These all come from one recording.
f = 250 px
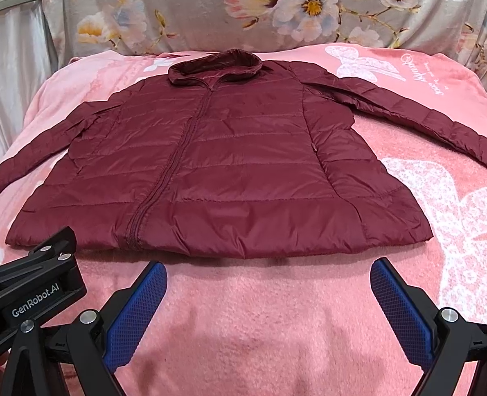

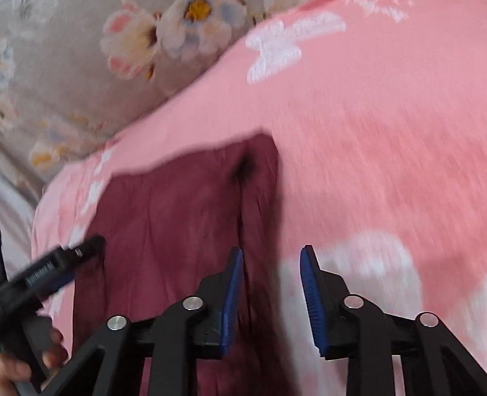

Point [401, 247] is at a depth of 5 inches.
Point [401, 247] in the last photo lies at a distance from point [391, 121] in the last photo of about 5 inches.
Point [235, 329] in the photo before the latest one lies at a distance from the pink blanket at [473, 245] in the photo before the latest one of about 10 inches.
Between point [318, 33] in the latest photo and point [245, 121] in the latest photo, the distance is 10 inches.
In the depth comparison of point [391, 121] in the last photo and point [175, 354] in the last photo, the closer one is point [175, 354] in the last photo.
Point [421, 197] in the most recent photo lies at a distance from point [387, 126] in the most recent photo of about 3 inches.
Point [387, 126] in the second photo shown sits 7 inches from the camera.
